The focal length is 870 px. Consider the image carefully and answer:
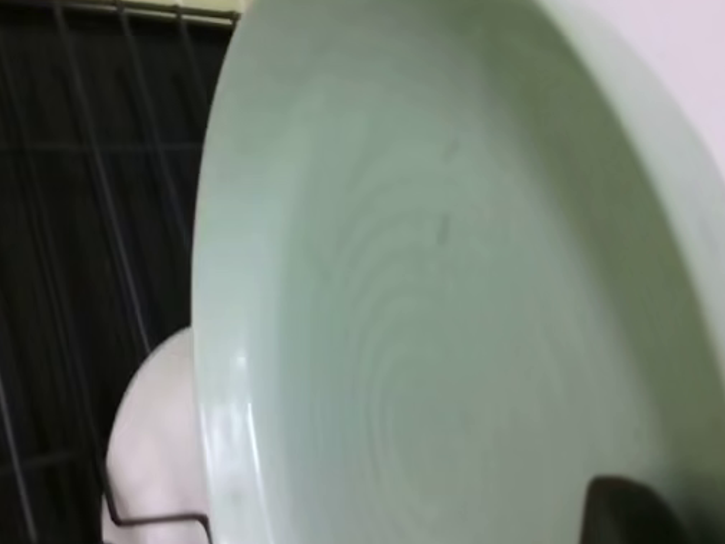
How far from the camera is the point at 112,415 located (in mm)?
356

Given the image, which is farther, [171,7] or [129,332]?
[171,7]

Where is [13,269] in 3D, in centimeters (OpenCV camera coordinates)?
(-14.1, -0.1, 34.9)

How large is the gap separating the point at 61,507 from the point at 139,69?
0.204 m

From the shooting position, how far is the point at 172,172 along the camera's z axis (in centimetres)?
40.9

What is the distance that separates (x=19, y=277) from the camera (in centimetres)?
34.9

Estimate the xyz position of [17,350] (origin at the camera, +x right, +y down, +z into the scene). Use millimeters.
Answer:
(-136, 31, 340)

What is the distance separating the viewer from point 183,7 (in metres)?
0.443

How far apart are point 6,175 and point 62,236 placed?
33 millimetres

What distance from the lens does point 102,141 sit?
0.393 meters

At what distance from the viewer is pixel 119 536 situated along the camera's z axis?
32.4cm

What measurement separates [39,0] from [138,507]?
0.230m

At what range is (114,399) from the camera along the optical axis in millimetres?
359

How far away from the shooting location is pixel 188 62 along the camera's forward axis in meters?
0.434

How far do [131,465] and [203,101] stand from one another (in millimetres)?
193

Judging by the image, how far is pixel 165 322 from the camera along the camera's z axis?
0.383m

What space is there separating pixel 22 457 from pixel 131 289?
0.086 m

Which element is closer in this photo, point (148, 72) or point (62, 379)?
point (62, 379)

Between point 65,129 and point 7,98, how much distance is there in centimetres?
2.6

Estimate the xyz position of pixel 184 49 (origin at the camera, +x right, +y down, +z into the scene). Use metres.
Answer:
(-0.088, -0.109, 0.435)

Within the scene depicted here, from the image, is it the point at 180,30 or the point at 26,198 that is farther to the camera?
the point at 180,30
